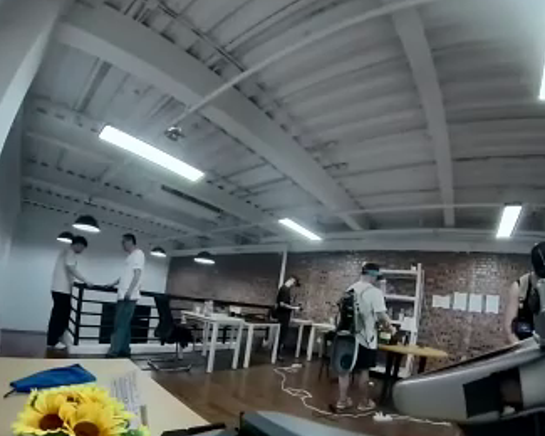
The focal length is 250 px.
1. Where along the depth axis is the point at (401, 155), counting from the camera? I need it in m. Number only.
3.00
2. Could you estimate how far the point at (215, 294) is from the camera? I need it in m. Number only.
5.52
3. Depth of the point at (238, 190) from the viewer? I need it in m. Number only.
4.57
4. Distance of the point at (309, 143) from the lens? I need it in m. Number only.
3.10
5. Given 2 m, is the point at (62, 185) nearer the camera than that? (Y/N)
N
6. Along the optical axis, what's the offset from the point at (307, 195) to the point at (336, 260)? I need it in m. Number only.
0.94
